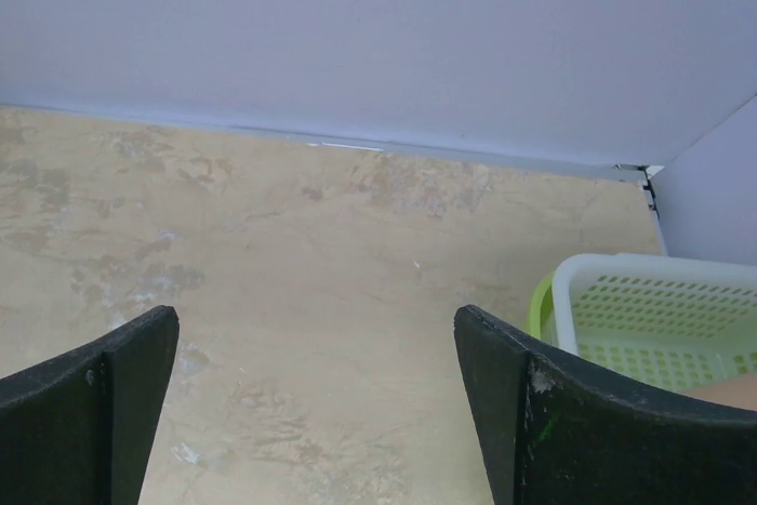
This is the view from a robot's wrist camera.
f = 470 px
<question>If the gripper moves 26 cm in the direction it points, is it still short of the basket located at <656, 316>, or not? Return a boolean.</question>
<answer>False</answer>
<question>Is the basket located at <656, 316> positioned to the left or right of the gripper in this frame? Answer in a sentence.</question>
<answer>To bring the tool in line with the basket located at <656, 316>, nudge it right.</answer>
